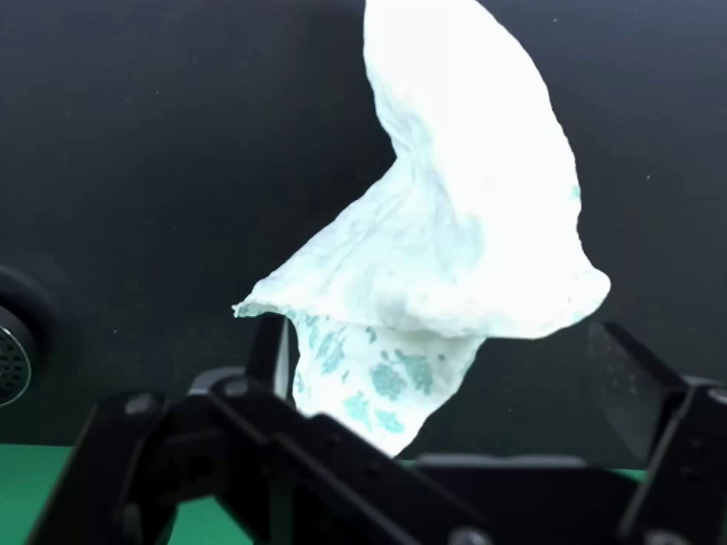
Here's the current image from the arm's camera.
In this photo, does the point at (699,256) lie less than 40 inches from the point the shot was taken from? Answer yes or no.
yes
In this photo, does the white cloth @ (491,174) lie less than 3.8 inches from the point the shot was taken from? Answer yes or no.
no
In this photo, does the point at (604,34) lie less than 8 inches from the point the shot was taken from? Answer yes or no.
no
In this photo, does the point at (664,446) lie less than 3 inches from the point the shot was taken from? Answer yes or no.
no
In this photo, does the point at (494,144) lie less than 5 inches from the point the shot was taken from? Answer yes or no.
no
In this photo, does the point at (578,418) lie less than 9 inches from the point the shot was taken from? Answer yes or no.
no
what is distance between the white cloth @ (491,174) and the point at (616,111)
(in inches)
7.9 inches
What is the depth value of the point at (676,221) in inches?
15.4 inches
